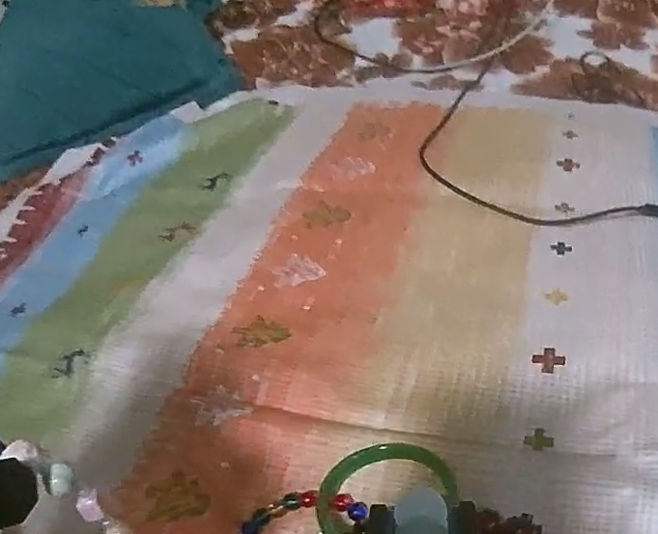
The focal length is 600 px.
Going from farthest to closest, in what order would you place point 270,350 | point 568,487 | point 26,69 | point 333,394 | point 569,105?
1. point 26,69
2. point 569,105
3. point 270,350
4. point 333,394
5. point 568,487

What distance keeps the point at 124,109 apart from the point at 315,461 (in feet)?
1.993

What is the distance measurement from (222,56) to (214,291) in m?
0.495

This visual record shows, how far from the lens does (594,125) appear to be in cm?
55.1

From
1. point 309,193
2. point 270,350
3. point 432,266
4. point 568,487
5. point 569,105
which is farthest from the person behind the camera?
point 569,105

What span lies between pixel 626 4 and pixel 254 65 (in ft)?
1.736

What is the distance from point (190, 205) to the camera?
1.854 feet

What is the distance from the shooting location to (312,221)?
1.634 ft

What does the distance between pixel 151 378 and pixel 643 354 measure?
0.324m

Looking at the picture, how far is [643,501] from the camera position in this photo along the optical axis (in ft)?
0.825

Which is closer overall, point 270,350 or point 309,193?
point 270,350

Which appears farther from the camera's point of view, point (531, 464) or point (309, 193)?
point (309, 193)

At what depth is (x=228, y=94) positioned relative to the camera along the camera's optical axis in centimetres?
76.2

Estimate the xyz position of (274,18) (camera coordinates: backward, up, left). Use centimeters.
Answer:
(-90.9, 40.6, 9.9)

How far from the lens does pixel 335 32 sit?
2.747 feet

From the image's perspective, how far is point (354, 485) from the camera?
0.304 meters

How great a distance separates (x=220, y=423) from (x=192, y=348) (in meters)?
0.073

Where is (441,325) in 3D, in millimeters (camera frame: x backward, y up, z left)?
(-381, -38, -73)

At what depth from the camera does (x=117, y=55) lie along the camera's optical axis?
0.796 meters

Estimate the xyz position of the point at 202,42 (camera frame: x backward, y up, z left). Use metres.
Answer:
(-0.823, 0.334, 0.193)

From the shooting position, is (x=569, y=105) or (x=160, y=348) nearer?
(x=160, y=348)

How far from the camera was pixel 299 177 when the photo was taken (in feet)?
1.825

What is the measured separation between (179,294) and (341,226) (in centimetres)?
14.0
